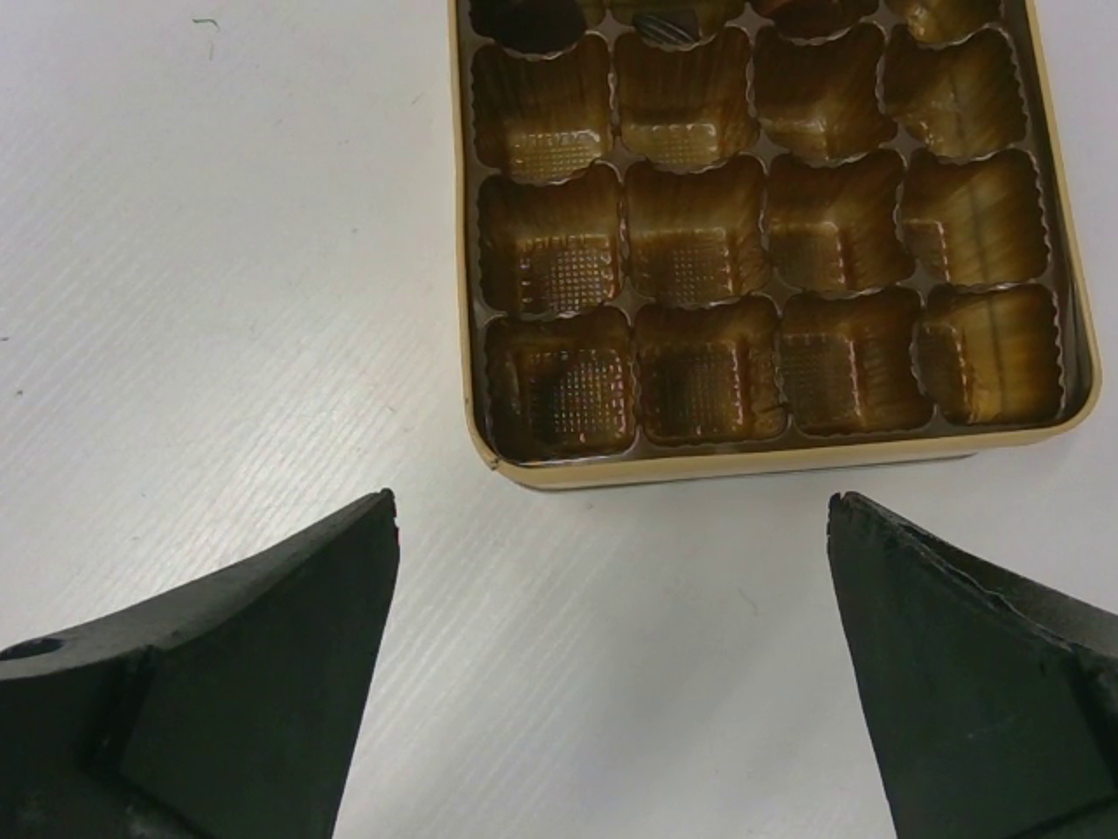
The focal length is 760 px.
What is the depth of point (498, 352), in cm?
22.8
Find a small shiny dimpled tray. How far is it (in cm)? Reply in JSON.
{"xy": [772, 289], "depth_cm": 21.7}
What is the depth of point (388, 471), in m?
0.26
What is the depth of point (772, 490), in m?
0.27
